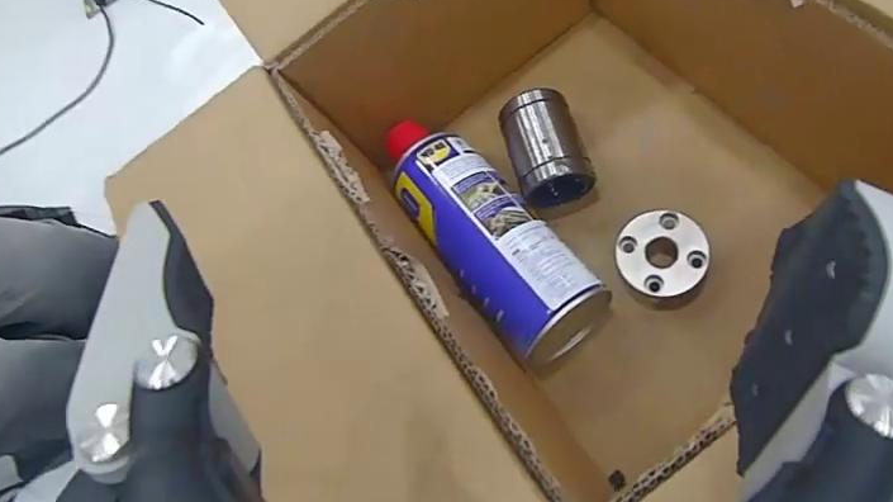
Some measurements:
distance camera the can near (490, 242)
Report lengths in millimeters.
It's 368 millimeters away.
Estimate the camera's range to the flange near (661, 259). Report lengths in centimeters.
The camera is 39.8 centimeters from the flange near (661, 259).
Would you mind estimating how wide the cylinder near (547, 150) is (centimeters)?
About 5.2 centimeters.
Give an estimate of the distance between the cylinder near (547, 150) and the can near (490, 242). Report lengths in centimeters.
It comes to 8.0 centimeters.
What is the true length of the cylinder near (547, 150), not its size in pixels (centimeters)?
I'd say 9.2 centimeters.
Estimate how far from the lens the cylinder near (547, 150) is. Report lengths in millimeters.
That's 408 millimeters.
